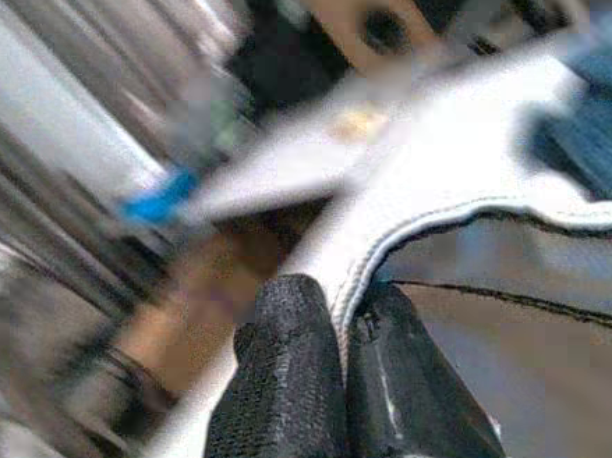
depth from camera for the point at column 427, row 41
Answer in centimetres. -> Approx. 105.2 centimetres.
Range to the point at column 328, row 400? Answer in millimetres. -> Approx. 64 millimetres.
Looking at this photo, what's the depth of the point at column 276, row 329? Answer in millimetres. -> Approx. 73 millimetres.
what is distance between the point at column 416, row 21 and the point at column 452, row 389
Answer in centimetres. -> Approx. 106.5 centimetres.
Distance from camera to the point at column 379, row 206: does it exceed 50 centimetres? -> Yes.
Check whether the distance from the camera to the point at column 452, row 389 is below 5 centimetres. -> No.
